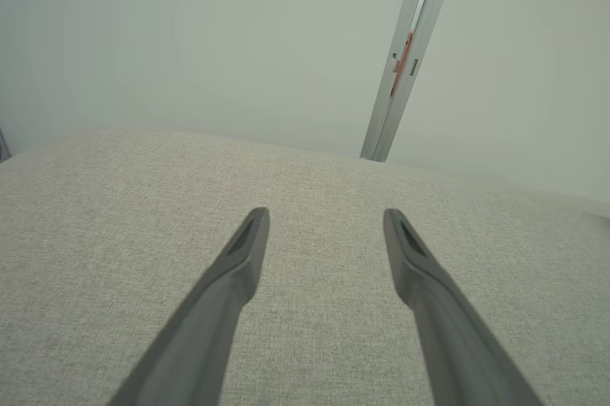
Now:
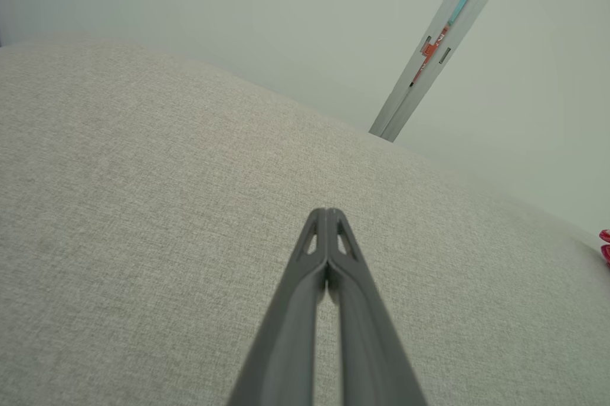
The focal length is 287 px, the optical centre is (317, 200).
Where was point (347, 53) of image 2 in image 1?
[320, 88]
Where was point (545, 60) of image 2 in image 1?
[512, 47]
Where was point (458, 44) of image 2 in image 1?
[423, 53]
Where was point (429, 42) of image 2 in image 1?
[396, 58]
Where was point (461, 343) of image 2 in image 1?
hidden
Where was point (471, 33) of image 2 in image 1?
[432, 41]
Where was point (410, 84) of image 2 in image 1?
[389, 101]
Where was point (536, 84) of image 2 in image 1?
[510, 71]
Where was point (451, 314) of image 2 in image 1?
hidden
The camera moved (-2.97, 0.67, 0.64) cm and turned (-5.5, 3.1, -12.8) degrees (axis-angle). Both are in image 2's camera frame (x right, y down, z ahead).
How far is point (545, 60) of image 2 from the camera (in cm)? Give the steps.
Same point in image 1: (512, 47)
Lens distortion: too large to triangulate
Estimated depth ≈ 61.8 cm
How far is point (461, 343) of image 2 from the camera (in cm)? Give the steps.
Same point in image 1: hidden, so can't triangulate
Estimated depth ≈ 21.2 cm
